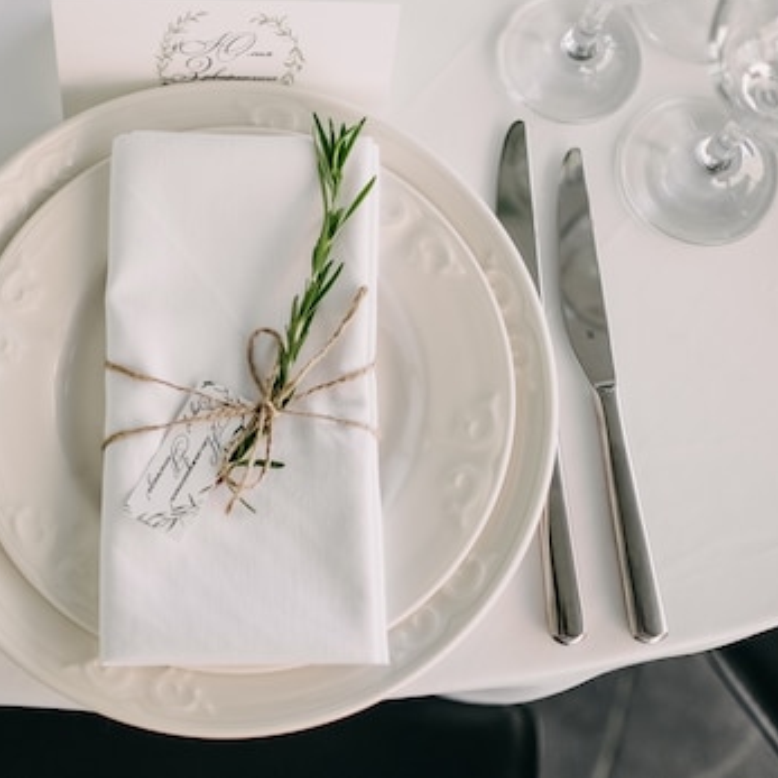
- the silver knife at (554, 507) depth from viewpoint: 695mm
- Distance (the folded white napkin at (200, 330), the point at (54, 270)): 71mm
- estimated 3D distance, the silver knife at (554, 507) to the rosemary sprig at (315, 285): 155mm
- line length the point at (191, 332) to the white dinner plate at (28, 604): 128mm
